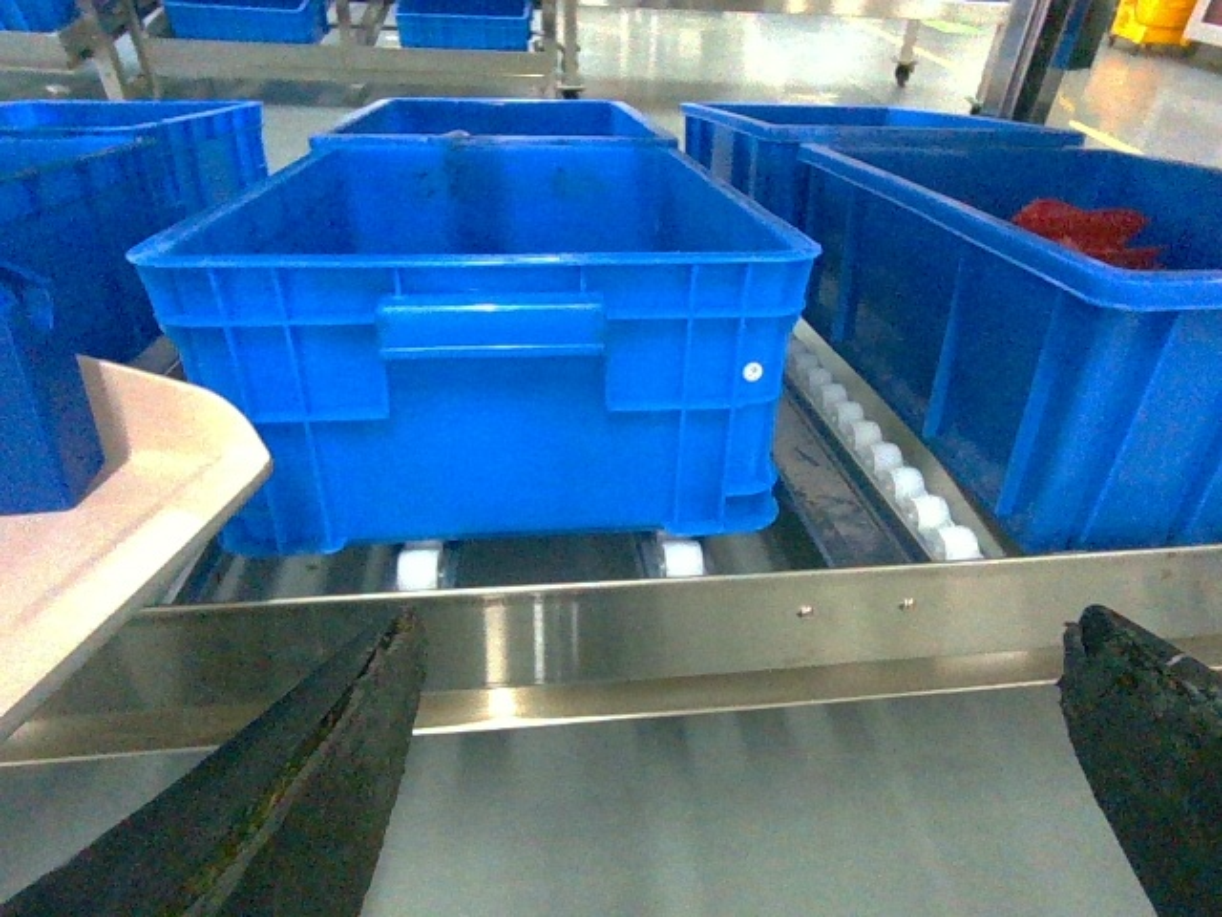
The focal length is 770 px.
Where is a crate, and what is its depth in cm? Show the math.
Location: (524, 339)
Endpoints: (183, 355), (791, 328)
Apparent span = sqrt((791 - 183)^2 + (355 - 328)^2) = 609 px
True span ≈ 29.1 cm
Depth = focal length * true span / apparent span = 770 * 29.1 / 609 = 36.8 cm
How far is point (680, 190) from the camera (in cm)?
65.0
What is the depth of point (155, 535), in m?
0.278
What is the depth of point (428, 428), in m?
0.387
